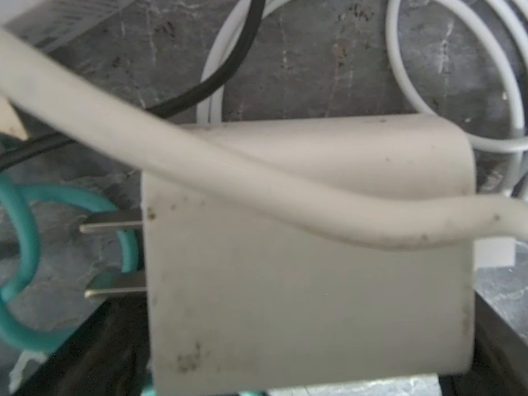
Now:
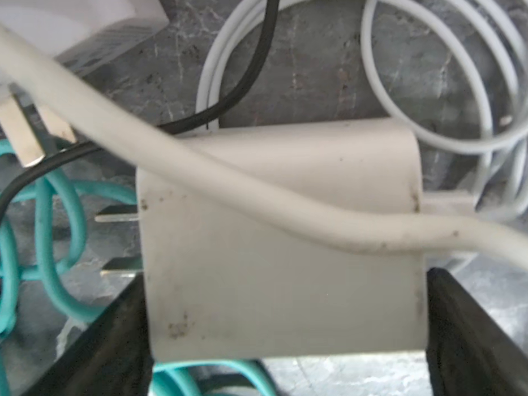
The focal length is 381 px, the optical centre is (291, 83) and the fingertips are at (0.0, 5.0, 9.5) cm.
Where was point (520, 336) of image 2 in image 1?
[527, 321]
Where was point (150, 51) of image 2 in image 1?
[116, 29]
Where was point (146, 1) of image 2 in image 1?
out of view
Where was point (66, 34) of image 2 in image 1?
[12, 1]
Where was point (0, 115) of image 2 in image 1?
out of view
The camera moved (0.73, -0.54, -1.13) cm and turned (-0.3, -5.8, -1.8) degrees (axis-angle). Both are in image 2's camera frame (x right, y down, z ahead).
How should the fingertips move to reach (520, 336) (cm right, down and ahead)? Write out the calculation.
Same point in image 1: (527, 321)
Lens distortion: small
With the camera's turn undone = (527, 321) rotated by (0.3, 5.8, 1.8) degrees = (575, 343)
Shift in x = 575 - 520 = 55 px
Pixels from centre = 575 - 291 = 284 px
Depth = (focal length * move right - pixels from centre * move ahead) / shift = (381 * 0.73 - 284 * (-1.13)) / 55 = (278.13 - (-320.92)) / 55 = 599.05 / 55 = 10.9 cm
Right of the camera ≈ 6.6 cm
Down from the camera ≈ 6.8 cm
Offset = (right, down, depth) - fingertips = (6.6, 6.8, 10.9) - (0.0, 5.0, 9.5) = (6.6, 1.8, 1.4) cm
Between the fingers? no
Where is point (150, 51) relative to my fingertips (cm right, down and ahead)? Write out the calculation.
Same point in image 1: (116, 29)
Lens distortion: small
With the camera's turn undone = (116, 29) rotated by (0.3, 5.8, 1.8) degrees = (162, 24)
Shift in y = 24 - 51 = -27 px
Pixels from centre = 24 - 83 = -59 px
Depth = (focal length * move down - pixels from centre * move ahead) / shift = (381 * (-0.54) - (-59) * (-1.13)) / (-27) = (-205.74 - 66.67) / (-27) = -272.41 / (-27) = 10.1 cm
Right of the camera = (x - centre x) * depth / focal length = (150 - 291) * 10.1 / 381 = -3.7 cm
Down from the camera = (y - centre y) * depth / focal length = (51 - 83) * 10.1 / 381 = -0.8 cm
Offset = (right, down, depth) - fingertips = (-3.7, -0.8, 10.1) - (0.0, 5.0, 9.5) = (-3.7, -5.8, 0.6) cm
Between the fingers? no
